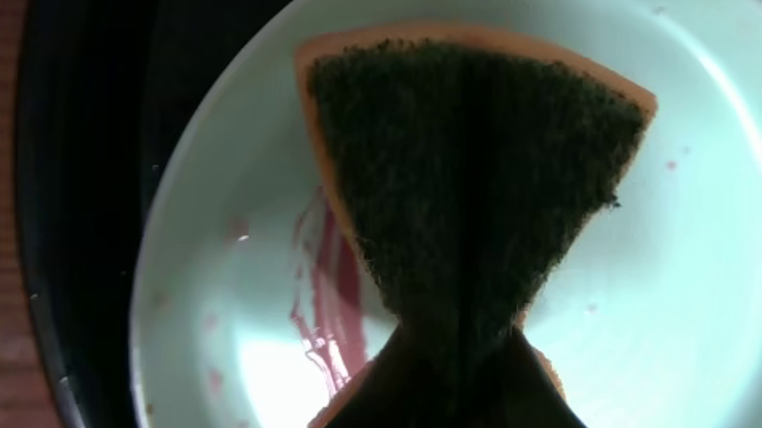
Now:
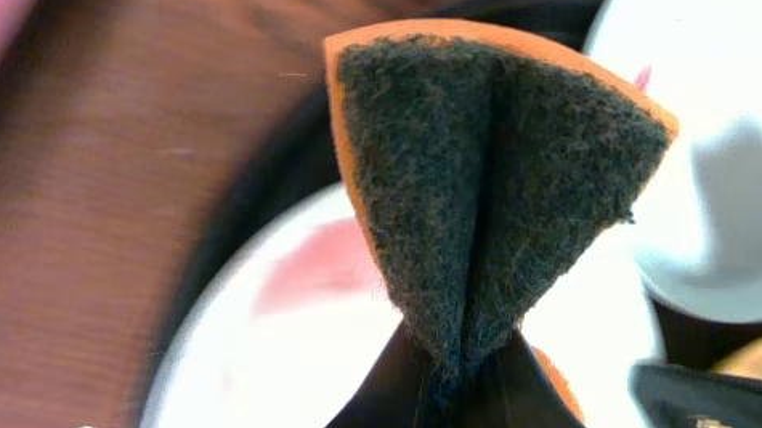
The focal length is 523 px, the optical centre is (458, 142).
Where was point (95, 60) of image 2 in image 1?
out of view
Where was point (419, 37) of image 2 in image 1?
moved
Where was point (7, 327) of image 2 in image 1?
out of view
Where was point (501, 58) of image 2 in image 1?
moved
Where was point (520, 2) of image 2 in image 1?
out of view
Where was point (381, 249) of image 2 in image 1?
on the gripper
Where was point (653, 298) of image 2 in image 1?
out of view
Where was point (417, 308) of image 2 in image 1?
on the gripper
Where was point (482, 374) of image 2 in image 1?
on the gripper
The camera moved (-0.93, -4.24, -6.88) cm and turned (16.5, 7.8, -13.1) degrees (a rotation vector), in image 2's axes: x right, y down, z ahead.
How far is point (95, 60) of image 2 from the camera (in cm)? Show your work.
Same point in image 1: out of view, so can't triangulate
Depth ≈ 17.2 cm
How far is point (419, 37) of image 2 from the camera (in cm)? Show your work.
Same point in image 1: it moved, so can't triangulate
Depth ≈ 7.9 cm
